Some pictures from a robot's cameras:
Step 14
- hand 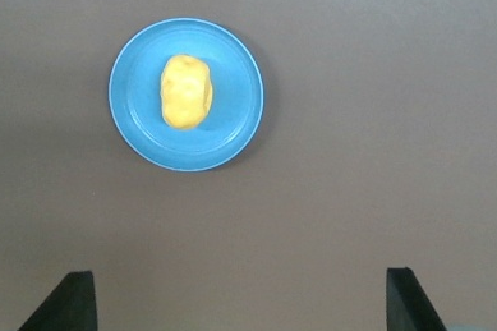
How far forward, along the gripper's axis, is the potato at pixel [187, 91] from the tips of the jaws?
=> 43.5 cm
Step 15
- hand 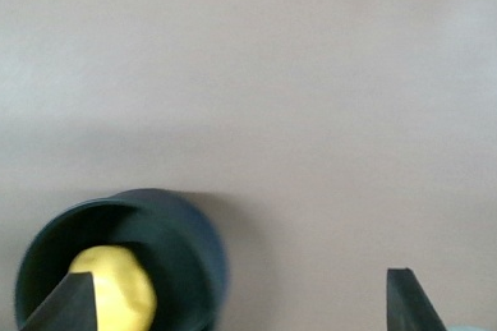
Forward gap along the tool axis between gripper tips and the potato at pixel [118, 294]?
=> 26.0 cm
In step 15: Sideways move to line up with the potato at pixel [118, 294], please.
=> 12.6 cm left
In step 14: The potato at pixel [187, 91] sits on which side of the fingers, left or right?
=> left
